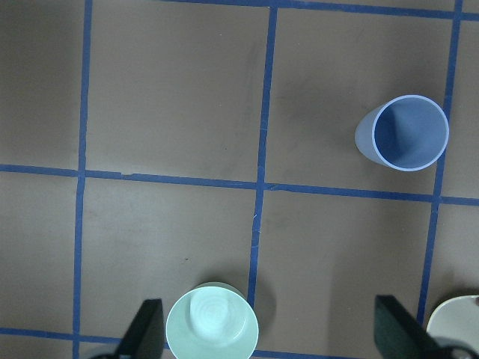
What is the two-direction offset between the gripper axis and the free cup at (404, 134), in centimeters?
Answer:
right: 19.2 cm, then up: 8.2 cm
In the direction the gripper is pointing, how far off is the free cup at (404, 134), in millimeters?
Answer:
roughly 287 mm
